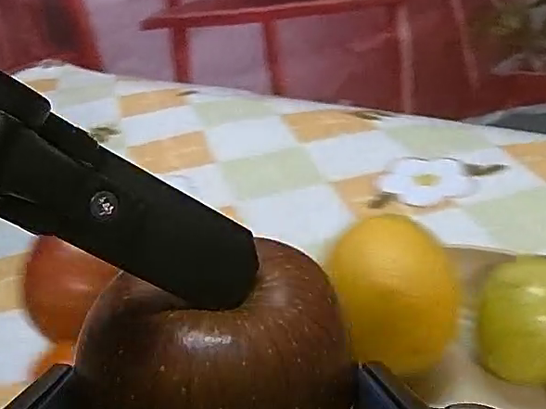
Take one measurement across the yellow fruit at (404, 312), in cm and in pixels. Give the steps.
Actual span ≈ 6.0 cm
Edge pixels: (373, 216), (424, 371)
Span in the image = √((424 − 373)² + (371 − 216)²) = 163 px
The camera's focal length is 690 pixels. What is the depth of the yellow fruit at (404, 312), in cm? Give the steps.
Depth = focal length × actual span / span in the image = 690 × 6.0 / 163 = 25.4 cm
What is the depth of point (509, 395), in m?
0.233
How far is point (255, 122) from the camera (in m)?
0.490
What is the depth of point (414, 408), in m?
0.106
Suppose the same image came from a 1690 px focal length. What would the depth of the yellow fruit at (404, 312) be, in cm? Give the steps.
Depth = focal length × actual span / span in the image = 1690 × 6.0 / 163 = 62.2 cm
